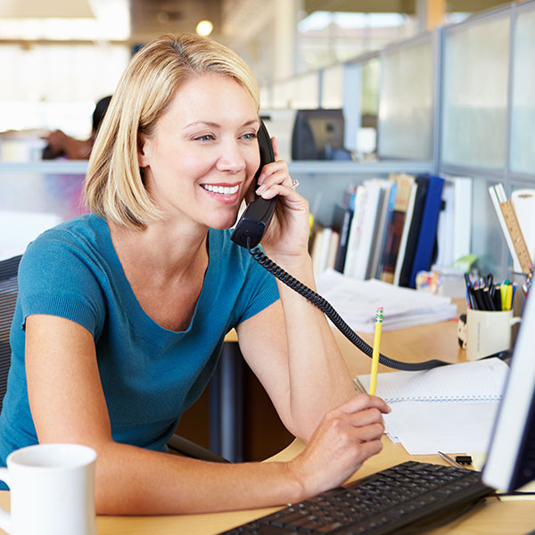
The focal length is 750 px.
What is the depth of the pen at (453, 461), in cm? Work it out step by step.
Opposite edges: (438, 451), (462, 468)
True size parallel to the image plane ≈ 3.5 cm
Size in the image = √((462 − 438)² + (468 − 451)²) = 29 px
Depth = focal length × true size ÷ size in the image = 750 × 3.5 ÷ 29 = 90.5 cm
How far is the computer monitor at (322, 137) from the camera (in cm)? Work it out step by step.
Opposite edges: (291, 134), (344, 134)
True size parallel to the image plane ≈ 20.5 cm
Size in the image = 344 − 291 = 53 px
Depth = focal length × true size ÷ size in the image = 750 × 20.5 ÷ 53 = 290.1 cm
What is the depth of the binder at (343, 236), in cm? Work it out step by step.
Opposite edges: (346, 207), (336, 271)
True size parallel to the image plane ≈ 18.9 cm
Size in the image = √((346 − 336)² + (271 − 207)²) = 65 px
Depth = focal length × true size ÷ size in the image = 750 × 18.9 ÷ 65 = 218.1 cm
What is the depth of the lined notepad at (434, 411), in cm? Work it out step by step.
Opposite edges: (375, 392), (502, 392)
True size parallel to the image plane ≈ 19.0 cm
Size in the image = 502 − 375 = 127 px
Depth = focal length × true size ÷ size in the image = 750 × 19.0 ÷ 127 = 112.2 cm
